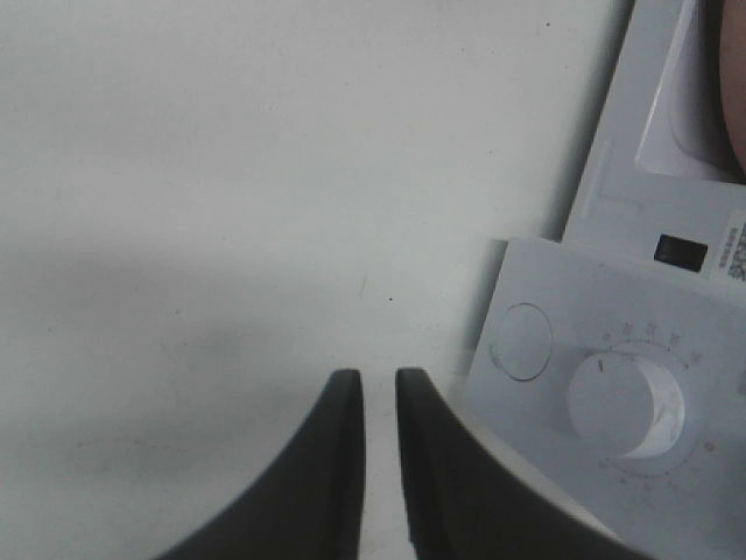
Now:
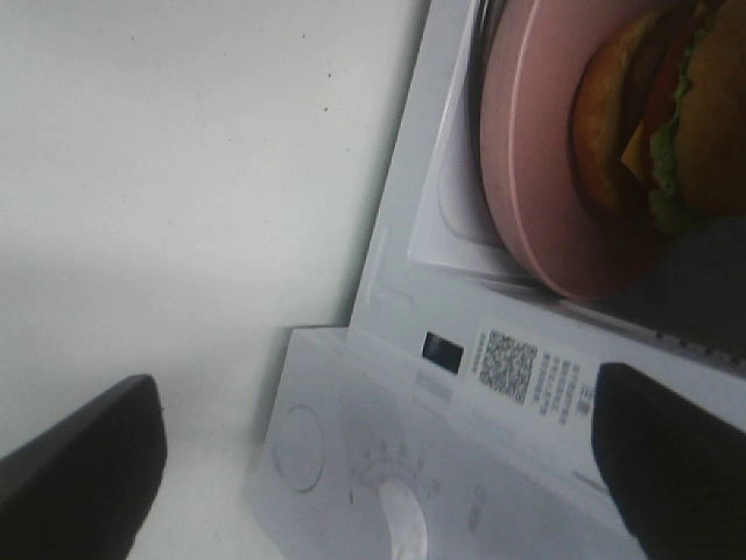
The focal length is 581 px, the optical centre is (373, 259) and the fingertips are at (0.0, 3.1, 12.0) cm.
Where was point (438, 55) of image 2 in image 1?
out of view
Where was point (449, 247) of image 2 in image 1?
[679, 161]
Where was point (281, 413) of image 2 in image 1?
[498, 314]
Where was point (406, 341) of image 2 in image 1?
[634, 246]
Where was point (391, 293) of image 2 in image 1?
[614, 202]
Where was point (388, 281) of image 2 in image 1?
[611, 192]
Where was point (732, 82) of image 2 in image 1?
out of view
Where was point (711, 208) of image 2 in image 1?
out of view
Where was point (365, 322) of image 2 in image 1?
[582, 234]
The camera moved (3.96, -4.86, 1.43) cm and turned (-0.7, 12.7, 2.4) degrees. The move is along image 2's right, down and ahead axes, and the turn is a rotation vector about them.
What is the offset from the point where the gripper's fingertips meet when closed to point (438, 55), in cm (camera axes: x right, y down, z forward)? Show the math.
Same point in image 1: out of view, so can't triangulate
Depth by eye ≈ 27.3 cm
Right of the camera = (x - centre x) * depth / focal length = (438 - 373) * 27.3 / 581 = 3.1 cm
Down from the camera = (y - centre y) * depth / focal length = (55 - 259) * 27.3 / 581 = -9.6 cm
Offset = (right, down, depth) - fingertips = (3.1, -9.6, 27.3) - (0.0, 3.1, 12.0) = (3.1, -12.7, 15.3) cm
Between the fingers? no
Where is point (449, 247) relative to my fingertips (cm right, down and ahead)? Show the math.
Same point in image 1: (679, 161)
Lens distortion: small
Without the rotation = (679, 161) rotated by (0.7, -12.7, -2.4) degrees = (526, 153)
Disparity in y = 153 - 247 = -94 px
Pixels from centre = 153 - 259 = -106 px
Depth = (focal length * move down - pixels from centre * move ahead) / disparity = (581 * (-4.86) - (-106) * 1.43) / (-94) = (-2823.66 - (-151.58)) / (-94) = -2672.08 / (-94) = 28.4 cm
Right of the camera = (x - centre x) * depth / focal length = (449 - 373) * 28.4 / 581 = 3.7 cm
Down from the camera = (y - centre y) * depth / focal length = (247 - 259) * 28.4 / 581 = -0.6 cm
Offset = (right, down, depth) - fingertips = (3.7, -0.6, 28.4) - (0.0, 3.1, 12.0) = (3.7, -3.7, 16.4) cm
Between the fingers? no
